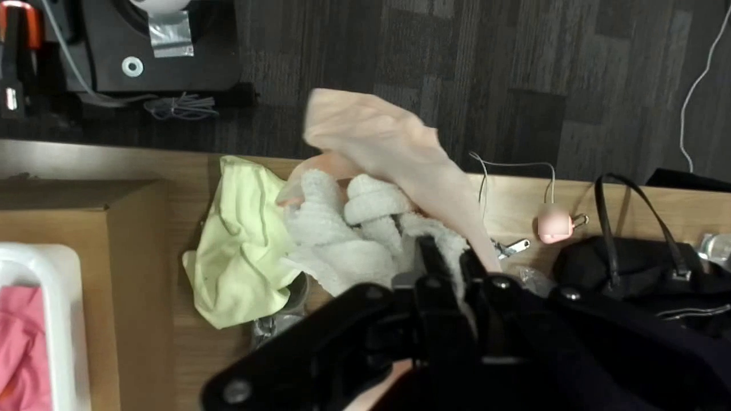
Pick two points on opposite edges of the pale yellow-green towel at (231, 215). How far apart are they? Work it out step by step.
Real size ≈ 26.1 cm
Edge pixels: (222, 157), (249, 320)
Apparent size = sqrt((249 - 222)^2 + (320 - 157)^2) = 165 px
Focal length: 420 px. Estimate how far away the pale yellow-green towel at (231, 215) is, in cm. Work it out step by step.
Distance = focal length * real size / apparent size = 420 * 26.1 / 165 = 66.4 cm
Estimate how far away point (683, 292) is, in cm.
78.3
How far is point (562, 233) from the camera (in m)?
0.813
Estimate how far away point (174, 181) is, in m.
0.662
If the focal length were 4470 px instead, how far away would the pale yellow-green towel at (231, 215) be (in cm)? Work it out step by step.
Distance = focal length * real size / apparent size = 4470 * 26.1 / 165 = 707.1 cm
